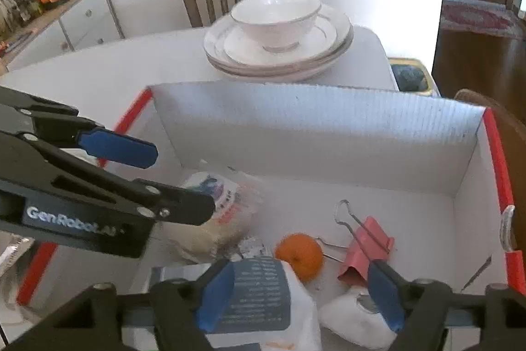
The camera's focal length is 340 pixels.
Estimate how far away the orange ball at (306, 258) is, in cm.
25.2
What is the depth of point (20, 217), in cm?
8.3
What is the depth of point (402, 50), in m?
1.229
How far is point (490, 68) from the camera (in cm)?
175.2
